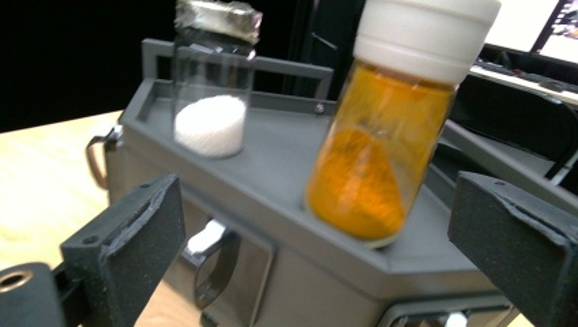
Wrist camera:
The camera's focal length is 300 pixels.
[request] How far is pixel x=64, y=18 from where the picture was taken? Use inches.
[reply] 36.2 in
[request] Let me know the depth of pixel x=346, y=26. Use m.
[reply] 1.551 m
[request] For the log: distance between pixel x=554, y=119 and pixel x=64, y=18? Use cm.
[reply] 151.4 cm
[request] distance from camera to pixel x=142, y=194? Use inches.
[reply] 3.1 in
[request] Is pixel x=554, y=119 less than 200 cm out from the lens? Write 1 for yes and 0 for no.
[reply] 1
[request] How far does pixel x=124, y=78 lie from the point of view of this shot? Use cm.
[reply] 113.0 cm
